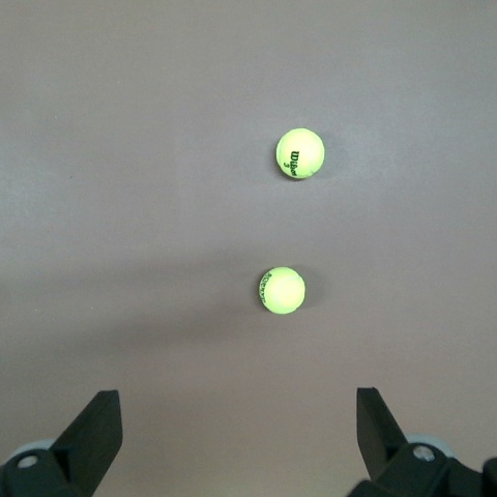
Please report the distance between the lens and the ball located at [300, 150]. 21.0 in
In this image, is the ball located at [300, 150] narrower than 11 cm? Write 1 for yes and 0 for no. 1
